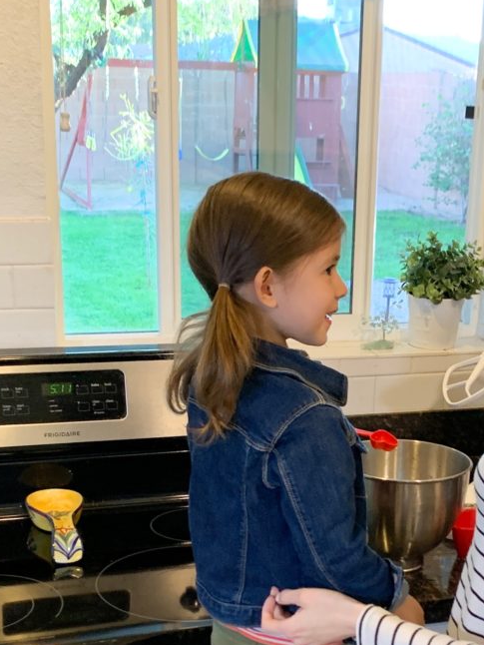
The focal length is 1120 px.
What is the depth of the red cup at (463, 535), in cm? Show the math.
Opposite edges: (472, 505), (458, 558)
Real size ~ 8.3 cm
Size in pixels = sqrt((472 - 458)**2 + (558 - 505)**2) = 55 px
Depth = focal length * real size / size in pixels = 1120 * 8.3 / 55 = 169.0 cm
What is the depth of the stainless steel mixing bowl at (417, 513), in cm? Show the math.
Opposite edges: (410, 440), (410, 571)
Real size ~ 18.9 cm
Size in pixels = 571 - 440 = 131 px
Depth = focal length * real size / size in pixels = 1120 * 18.9 / 131 = 161.6 cm
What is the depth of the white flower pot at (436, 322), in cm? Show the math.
Opposite edges: (407, 321), (460, 321)
Real size ~ 10.2 cm
Size in pixels = 460 - 407 = 53 px
Depth = focal length * real size / size in pixels = 1120 * 10.2 / 53 = 215.5 cm
